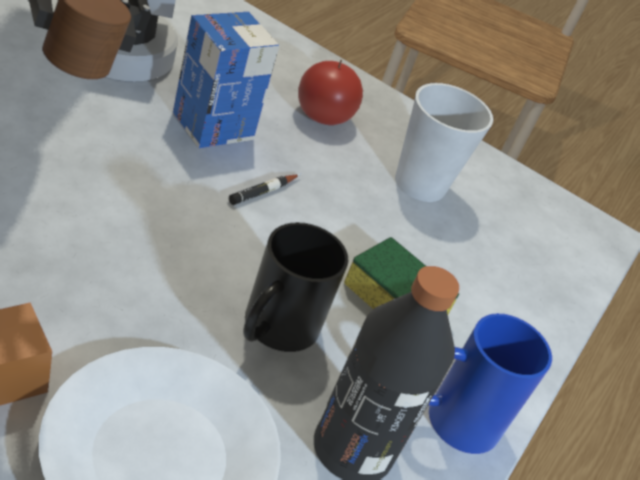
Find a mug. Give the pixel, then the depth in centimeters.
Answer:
[293,293], 72.9 centimeters

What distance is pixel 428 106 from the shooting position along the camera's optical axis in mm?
986

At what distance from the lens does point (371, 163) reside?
3.350ft

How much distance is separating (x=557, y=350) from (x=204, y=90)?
1.463 feet

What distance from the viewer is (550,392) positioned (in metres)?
0.829

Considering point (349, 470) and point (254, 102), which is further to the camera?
point (254, 102)

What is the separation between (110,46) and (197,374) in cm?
29.0

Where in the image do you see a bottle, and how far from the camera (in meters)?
[388, 379], 0.615 meters

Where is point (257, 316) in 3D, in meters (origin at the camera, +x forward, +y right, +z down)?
(0.713, -0.051, 0.062)

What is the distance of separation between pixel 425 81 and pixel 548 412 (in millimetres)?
1358

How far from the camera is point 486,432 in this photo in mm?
730

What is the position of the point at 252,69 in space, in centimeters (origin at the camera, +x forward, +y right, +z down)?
(91.5, -7.0, -17.7)

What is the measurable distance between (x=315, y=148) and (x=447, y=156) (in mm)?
159

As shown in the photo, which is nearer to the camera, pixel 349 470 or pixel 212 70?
pixel 349 470

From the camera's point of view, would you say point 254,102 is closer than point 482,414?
No

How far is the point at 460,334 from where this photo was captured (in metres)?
0.854

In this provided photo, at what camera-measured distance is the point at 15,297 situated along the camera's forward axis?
0.742m

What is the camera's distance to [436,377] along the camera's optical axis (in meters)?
0.617

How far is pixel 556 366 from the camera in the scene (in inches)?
33.74
